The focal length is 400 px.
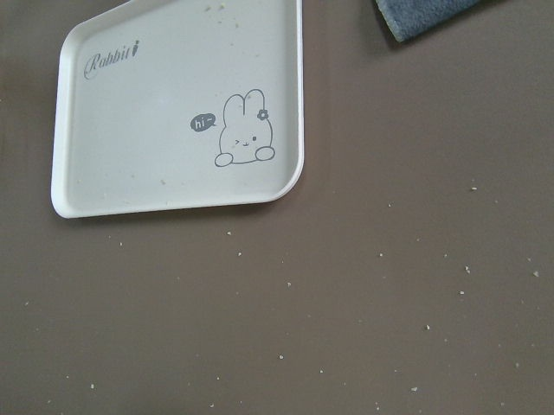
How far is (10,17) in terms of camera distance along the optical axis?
0.561m

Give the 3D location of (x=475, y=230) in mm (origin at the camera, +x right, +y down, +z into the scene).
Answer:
(123, 15, 249)

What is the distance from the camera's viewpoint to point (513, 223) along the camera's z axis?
239 millimetres

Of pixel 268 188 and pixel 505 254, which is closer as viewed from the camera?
pixel 505 254

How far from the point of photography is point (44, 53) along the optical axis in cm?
50.8

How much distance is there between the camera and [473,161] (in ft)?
0.833

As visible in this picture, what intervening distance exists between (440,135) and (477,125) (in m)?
0.023

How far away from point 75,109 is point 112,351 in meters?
0.272

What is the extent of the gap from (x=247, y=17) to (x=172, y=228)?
200 mm

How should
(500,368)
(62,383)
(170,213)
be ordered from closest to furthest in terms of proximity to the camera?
(500,368)
(170,213)
(62,383)

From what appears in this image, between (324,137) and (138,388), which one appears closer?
(324,137)

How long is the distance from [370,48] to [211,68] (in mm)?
147

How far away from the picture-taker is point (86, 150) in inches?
17.37

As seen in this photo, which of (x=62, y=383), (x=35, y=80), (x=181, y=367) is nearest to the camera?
(x=181, y=367)

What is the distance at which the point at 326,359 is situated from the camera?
286 millimetres

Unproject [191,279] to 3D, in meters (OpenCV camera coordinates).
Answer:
(-0.076, 0.065, 0.353)

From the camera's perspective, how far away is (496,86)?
252 mm

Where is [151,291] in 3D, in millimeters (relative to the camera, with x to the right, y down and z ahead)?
(-118, 80, 374)

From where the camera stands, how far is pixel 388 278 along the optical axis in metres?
0.271

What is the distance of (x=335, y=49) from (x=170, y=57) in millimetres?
173

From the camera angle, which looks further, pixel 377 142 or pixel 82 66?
pixel 82 66

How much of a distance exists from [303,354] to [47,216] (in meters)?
0.349

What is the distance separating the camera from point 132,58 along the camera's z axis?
420 mm
